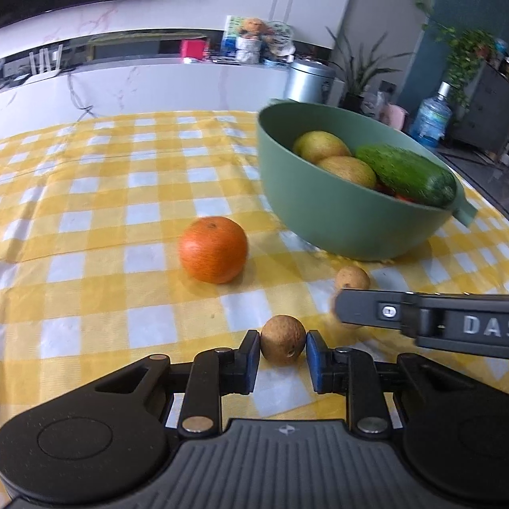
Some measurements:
the orange at <213, 250> est. width ... 4.6 centimetres
nearer item, the small brown longan at <284, 340> vs the metal bin at <309, 80> ... The small brown longan
estimated 3D distance, the metal bin at <309, 80> to the yellow checked tablecloth at <85, 224> ... 147.2 centimetres
